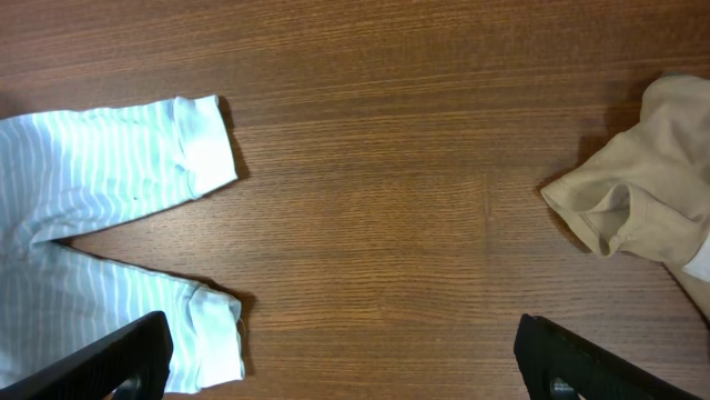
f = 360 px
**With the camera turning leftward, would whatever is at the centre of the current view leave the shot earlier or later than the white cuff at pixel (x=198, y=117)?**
earlier

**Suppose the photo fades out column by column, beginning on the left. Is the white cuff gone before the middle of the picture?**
yes

